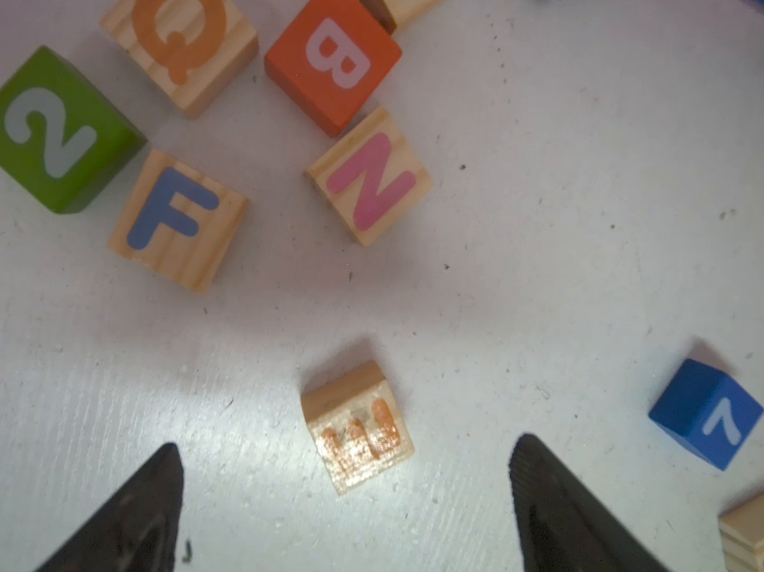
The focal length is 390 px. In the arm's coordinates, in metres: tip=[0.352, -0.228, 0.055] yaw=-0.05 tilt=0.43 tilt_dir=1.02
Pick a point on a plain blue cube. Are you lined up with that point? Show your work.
Plain blue cube: at (705, 410)
Going straight down, the gripper lands at: (309, 397)
Offset right in the image ≈ 0.158 m
Offset up in the image ≈ -0.016 m
Image right, in the arm's axes = (cos(yaw), sin(yaw)) = (cos(-0.05), sin(-0.05)) = (0.999, -0.050)
Image up, in the arm's axes = (-sin(yaw), cos(yaw)) = (0.050, 0.999)
Move = offset right * image right + offset up * image up = 0.158 * (0.999, -0.050) + (-0.016) * (0.050, 0.999) = (0.157, -0.024) m
New position = tip + move = (0.352, -0.228) + (0.157, -0.024) = (0.509, -0.252) m
Distance to move = sqrt(0.157^2 + (-0.024)^2) = 0.159 m
Lined up (within 0.02 m)? 0.159 >= 0.02, so no
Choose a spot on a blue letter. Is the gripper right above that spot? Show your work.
Blue letter: at (160, 213)
Going straight down, the gripper lands at: (309, 397)
Offset right in the image ≈ -0.043 m
Offset up in the image ≈ 0.059 m
Image right, in the arm's axes = (cos(yaw), sin(yaw)) = (cos(-0.05), sin(-0.05)) = (0.999, -0.050)
Image up, in the arm's axes = (-sin(yaw), cos(yaw)) = (0.050, 0.999)
Move = offset right * image right + offset up * image up = -0.043 * (0.999, -0.050) + 0.059 * (0.050, 0.999) = (-0.040, 0.061) m
New position = tip + move = (0.352, -0.228) + (-0.040, 0.061) = (0.312, -0.167) m
Distance to move = sqrt((-0.040)^2 + 0.061^2) = 0.073 m
Lined up (within 0.02 m)? 0.073 >= 0.02, so no
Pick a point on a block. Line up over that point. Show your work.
Block: at (49, 127)
Going straight down, the gripper lands at: (309, 397)
Offset right in the image ≈ -0.069 m
Offset up in the image ≈ 0.081 m
Image right, in the arm's axes = (cos(yaw), sin(yaw)) = (cos(-0.05), sin(-0.05)) = (0.999, -0.050)
Image up, in the arm's axes = (-sin(yaw), cos(yaw)) = (0.050, 0.999)
Move = offset right * image right + offset up * image up = -0.069 * (0.999, -0.050) + 0.081 * (0.050, 0.999) = (-0.065, 0.084) m
New position = tip + move = (0.352, -0.228) + (-0.065, 0.084) = (0.287, -0.144) m
Distance to move = sqrt((-0.065)^2 + 0.084^2) = 0.106 m
Lined up before moving (within 0.02 m)? 0.106 >= 0.02, so no
